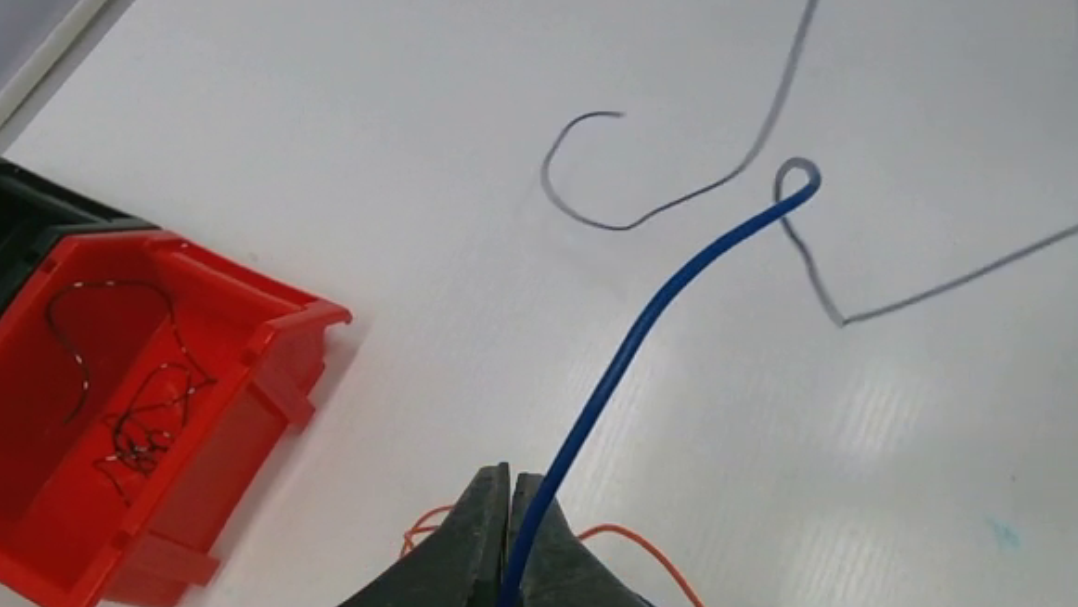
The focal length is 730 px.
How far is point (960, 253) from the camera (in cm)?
41.0
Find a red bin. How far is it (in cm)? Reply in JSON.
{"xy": [136, 385], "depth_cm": 39.1}
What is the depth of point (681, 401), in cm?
38.3
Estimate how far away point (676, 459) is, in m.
0.372
